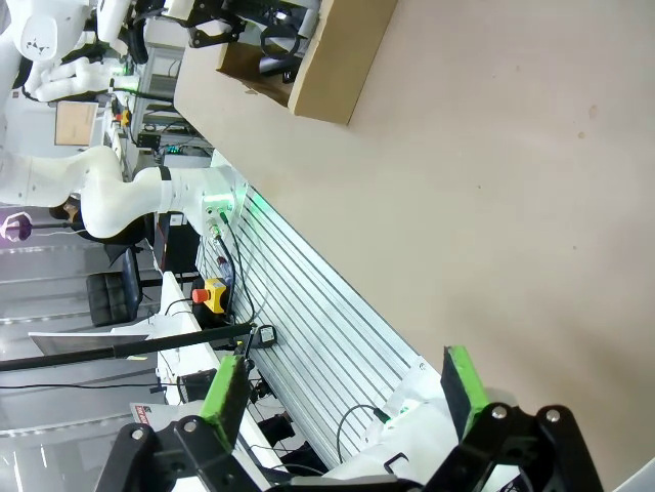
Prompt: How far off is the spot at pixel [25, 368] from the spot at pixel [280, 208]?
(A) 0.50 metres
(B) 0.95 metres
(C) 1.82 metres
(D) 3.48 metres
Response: (A) 0.50 metres

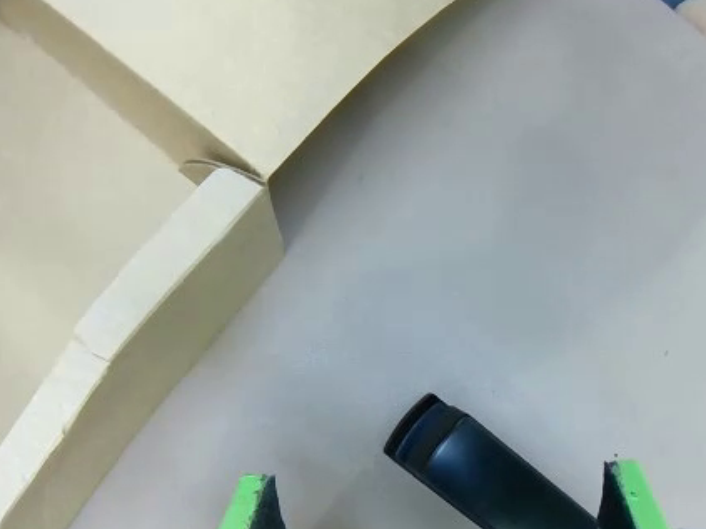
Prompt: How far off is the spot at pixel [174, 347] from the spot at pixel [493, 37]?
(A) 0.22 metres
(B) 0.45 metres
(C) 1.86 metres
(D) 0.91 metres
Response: (A) 0.22 metres

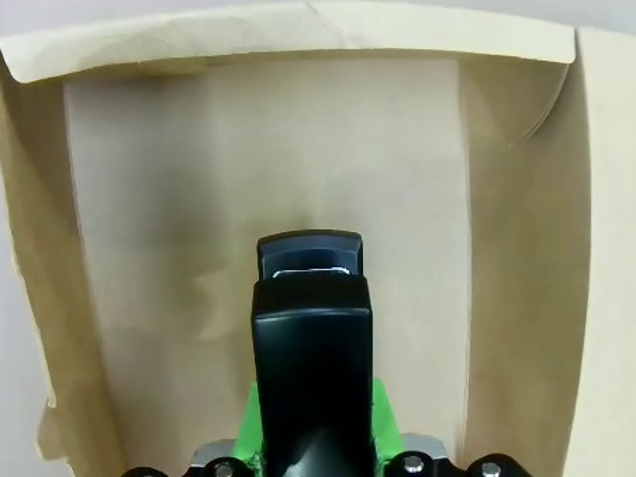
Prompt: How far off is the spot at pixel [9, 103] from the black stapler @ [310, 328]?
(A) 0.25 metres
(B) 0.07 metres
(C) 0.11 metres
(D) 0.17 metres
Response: (C) 0.11 metres

